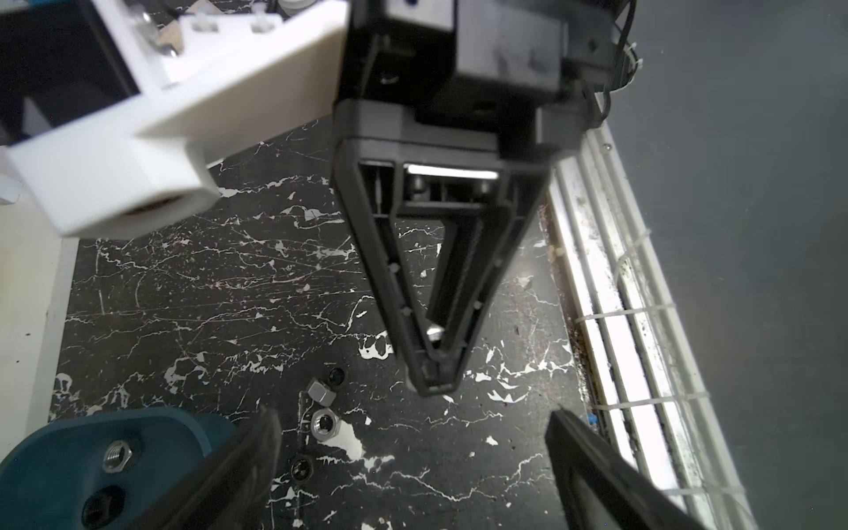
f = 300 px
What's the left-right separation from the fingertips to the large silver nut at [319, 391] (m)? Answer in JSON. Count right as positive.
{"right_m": -0.082}
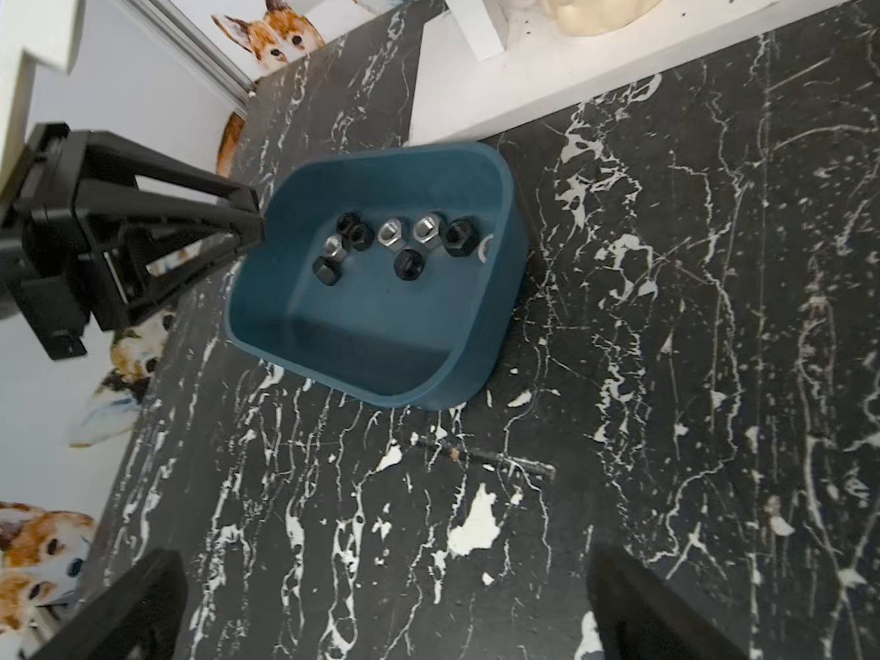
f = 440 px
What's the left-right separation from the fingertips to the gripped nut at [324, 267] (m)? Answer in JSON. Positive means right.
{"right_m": -0.060}
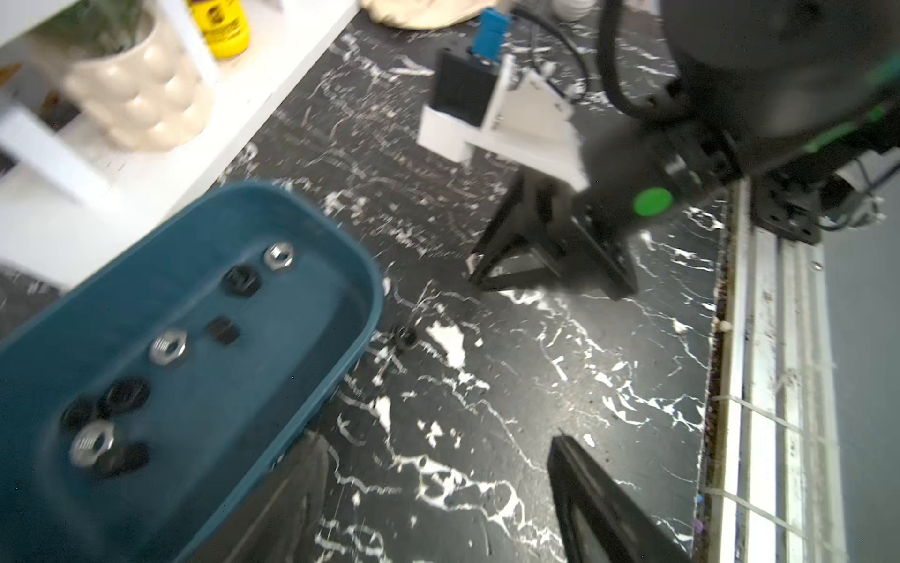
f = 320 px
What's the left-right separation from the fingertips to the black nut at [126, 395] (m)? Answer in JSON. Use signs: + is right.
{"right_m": -0.225}
